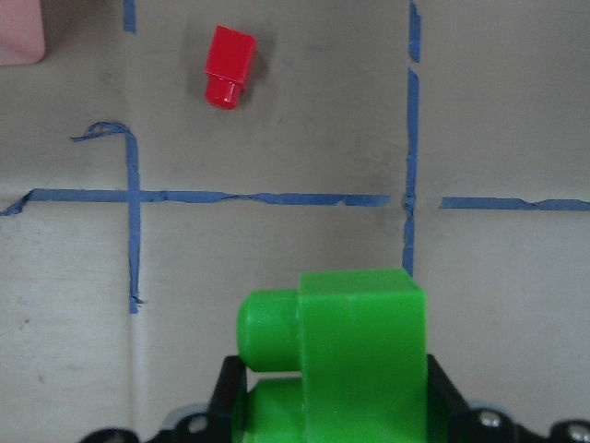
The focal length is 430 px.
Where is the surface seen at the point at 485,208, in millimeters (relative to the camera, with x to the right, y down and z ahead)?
(167, -12, 380)

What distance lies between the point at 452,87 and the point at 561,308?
22.4 cm

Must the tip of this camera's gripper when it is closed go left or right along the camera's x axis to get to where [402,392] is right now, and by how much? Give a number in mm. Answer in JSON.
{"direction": "right", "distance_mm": 21}

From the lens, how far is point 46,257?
0.37 m

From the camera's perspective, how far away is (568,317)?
39.1 cm

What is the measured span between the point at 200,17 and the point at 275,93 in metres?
0.09

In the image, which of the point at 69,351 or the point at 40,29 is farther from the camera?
the point at 69,351

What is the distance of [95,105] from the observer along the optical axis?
0.36 metres

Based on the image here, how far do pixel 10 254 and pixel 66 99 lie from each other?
0.14 metres

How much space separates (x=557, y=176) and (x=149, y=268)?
368 millimetres

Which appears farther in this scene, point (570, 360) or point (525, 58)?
point (570, 360)

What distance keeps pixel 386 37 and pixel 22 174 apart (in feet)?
1.08

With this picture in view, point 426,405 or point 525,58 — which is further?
point 525,58

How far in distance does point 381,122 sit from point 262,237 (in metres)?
0.14

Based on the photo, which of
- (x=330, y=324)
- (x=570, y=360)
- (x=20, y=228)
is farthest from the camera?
(x=570, y=360)

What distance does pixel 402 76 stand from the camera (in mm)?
366

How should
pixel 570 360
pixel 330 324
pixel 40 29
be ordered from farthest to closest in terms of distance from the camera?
pixel 570 360 → pixel 40 29 → pixel 330 324

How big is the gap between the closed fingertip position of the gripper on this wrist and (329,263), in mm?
220

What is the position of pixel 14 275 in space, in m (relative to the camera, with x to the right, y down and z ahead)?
(-0.243, 0.046, 0.367)

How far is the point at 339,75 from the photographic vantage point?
364mm

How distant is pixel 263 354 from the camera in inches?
5.45

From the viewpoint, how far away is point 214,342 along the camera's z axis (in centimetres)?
38.1

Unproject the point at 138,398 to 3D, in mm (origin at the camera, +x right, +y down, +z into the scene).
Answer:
(-141, 158, 383)

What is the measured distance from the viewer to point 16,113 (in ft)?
1.16

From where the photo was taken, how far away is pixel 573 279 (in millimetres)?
388

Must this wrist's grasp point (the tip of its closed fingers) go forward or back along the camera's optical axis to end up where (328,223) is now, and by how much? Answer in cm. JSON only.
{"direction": "forward", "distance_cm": 21.5}

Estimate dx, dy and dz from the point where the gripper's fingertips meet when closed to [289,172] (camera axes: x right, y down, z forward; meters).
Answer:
(-0.019, -0.100, 0.210)
